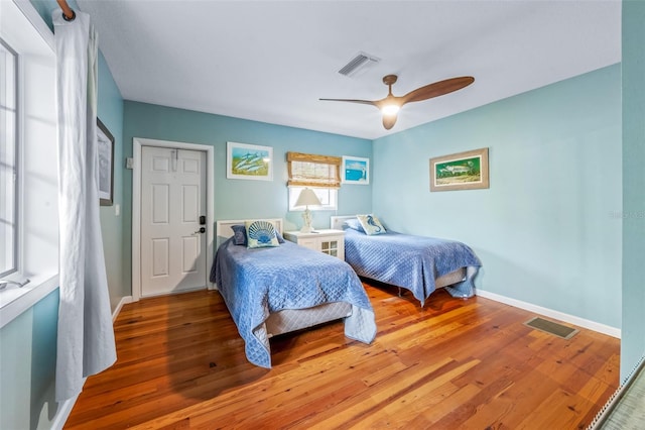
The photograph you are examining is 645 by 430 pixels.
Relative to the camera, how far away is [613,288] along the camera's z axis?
241 cm

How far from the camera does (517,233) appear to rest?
10.1ft

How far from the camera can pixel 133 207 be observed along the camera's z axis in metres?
3.17

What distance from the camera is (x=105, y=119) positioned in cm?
233

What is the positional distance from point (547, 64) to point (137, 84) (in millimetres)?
4044

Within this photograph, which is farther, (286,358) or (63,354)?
(286,358)

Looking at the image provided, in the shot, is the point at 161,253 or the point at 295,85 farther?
the point at 161,253

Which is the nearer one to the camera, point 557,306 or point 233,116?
point 557,306

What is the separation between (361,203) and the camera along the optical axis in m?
5.01

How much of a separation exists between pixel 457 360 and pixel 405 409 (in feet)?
2.38

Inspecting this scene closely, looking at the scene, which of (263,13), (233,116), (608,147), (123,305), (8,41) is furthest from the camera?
(233,116)

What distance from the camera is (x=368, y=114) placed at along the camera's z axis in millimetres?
3631

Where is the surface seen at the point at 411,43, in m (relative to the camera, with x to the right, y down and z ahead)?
(0.71, -1.36, 2.07)

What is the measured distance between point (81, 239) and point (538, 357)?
3.17m

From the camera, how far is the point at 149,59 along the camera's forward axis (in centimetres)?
229

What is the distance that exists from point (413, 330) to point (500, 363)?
70 cm

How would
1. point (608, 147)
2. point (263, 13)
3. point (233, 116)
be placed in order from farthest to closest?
point (233, 116)
point (608, 147)
point (263, 13)

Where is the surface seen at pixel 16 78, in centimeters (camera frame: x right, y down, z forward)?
(-148, -66, 125)

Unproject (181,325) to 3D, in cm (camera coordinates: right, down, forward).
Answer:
(-140, 110, 258)

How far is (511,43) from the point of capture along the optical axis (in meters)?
2.08

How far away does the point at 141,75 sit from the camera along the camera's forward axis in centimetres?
257

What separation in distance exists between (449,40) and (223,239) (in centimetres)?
334

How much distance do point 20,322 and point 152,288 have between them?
2.60 m
